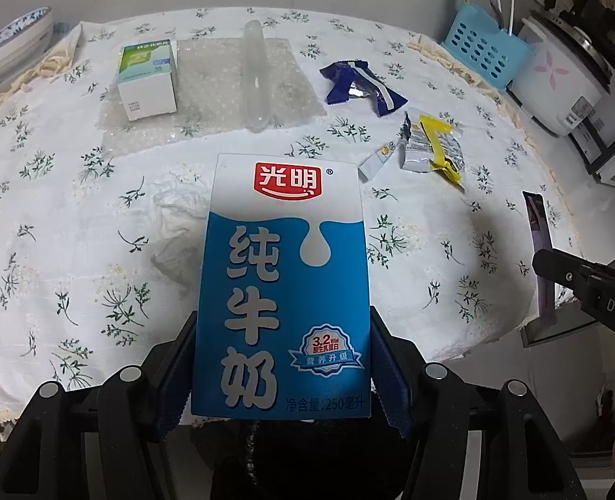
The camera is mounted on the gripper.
Q1. Distance of the crumpled tissue at pixel (178, 235) from the lens?
A1. 20.1 centimetres.

Q2. Which object, the point at (397, 385) or the point at (151, 152), has more distance to the camera?
A2. The point at (151, 152).

Q3. How far is the point at (266, 213) from where the picture was taken?
A3. 11.7 centimetres.

Q4. Is it the case that the point at (76, 192) is closer to the camera than the point at (420, 56)? Answer yes or no.
A4. Yes.

Q5. Depth of the point at (58, 151) from the viewer?
A5. 20.3 centimetres.

Q6. Is distance camera to the point at (478, 315) smaller than 13 centimetres? Answer yes or no.
A6. No.

